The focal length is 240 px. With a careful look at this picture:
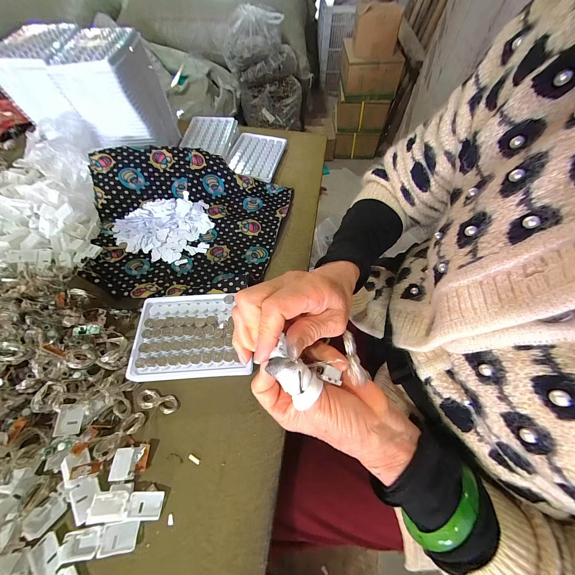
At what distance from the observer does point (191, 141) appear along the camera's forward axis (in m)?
0.46

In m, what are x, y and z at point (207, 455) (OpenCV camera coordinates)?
(-0.078, 0.164, 0.237)

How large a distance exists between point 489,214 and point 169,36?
2.04 meters

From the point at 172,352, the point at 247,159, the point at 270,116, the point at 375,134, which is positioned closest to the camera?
the point at 172,352

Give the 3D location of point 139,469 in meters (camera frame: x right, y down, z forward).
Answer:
(-0.138, 0.170, 0.226)

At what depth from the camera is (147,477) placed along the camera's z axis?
0.748 feet

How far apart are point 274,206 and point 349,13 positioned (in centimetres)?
257.0

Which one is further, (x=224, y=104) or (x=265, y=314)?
(x=224, y=104)

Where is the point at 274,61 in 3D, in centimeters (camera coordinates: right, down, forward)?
(-7.1, -121.0, 129.7)

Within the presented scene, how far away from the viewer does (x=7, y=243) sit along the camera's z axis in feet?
1.10

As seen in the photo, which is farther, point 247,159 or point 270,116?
point 270,116

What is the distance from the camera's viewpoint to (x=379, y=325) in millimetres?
328

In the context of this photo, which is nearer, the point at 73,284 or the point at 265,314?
the point at 265,314

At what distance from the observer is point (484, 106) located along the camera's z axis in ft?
0.66

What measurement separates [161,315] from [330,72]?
108.87 inches

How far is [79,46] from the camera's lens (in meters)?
0.33

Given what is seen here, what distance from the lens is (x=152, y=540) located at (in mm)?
206

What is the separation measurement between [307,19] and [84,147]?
2.56 meters

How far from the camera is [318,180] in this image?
459mm

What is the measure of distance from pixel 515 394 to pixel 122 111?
0.55m

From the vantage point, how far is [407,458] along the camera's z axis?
0.19m

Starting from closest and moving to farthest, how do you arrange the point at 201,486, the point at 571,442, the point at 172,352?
the point at 571,442
the point at 201,486
the point at 172,352
